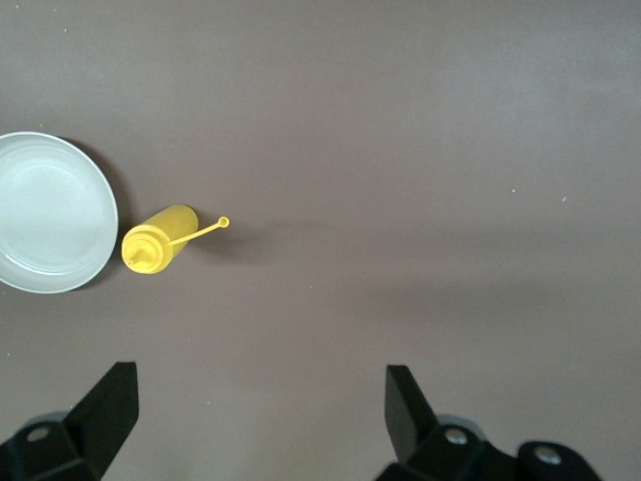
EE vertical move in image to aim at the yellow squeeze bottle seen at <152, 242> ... up
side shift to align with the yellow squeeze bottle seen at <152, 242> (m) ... left: 0.12
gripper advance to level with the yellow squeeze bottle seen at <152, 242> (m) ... 0.23
